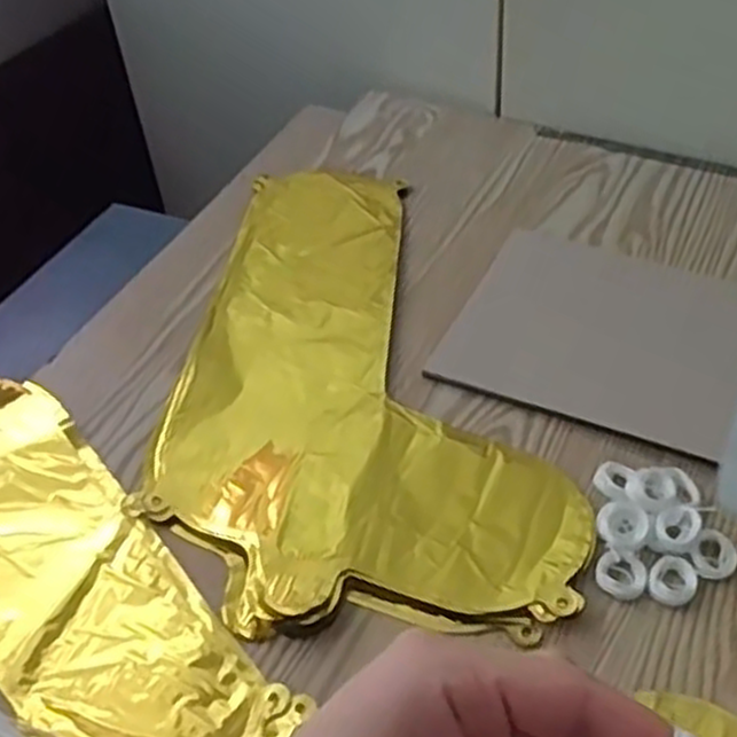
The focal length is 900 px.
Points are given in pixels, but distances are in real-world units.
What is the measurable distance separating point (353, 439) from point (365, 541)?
0.259 ft

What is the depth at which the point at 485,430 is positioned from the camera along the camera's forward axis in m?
0.551

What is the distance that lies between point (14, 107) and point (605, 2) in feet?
2.430

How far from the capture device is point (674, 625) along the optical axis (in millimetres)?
448

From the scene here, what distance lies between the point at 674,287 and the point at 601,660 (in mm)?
309

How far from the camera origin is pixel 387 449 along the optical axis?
53.7 centimetres

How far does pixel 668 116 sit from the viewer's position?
31.02 inches

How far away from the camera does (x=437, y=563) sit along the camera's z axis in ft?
1.568

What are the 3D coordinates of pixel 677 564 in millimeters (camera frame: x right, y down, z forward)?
(161, 102, 464)

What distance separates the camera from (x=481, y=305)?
0.635 m

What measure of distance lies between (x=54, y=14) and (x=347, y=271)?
2.620 feet

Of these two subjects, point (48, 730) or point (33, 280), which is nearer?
point (48, 730)

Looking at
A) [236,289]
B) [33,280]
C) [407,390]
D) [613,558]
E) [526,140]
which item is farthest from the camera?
[526,140]

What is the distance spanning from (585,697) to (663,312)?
0.468 m

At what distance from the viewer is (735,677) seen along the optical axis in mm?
425

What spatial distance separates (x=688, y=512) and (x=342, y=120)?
49.7cm

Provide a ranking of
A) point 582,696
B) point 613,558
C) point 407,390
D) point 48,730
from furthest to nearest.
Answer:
point 407,390 → point 613,558 → point 48,730 → point 582,696

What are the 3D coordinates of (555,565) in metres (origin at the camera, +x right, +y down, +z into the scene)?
(0.098, 0.104, 0.469)

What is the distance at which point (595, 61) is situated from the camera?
30.41 inches

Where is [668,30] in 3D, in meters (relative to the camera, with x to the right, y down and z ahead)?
(0.249, -0.280, 0.750)

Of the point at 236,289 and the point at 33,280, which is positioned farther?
the point at 33,280

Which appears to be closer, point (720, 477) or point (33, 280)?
point (720, 477)

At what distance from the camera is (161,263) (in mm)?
693
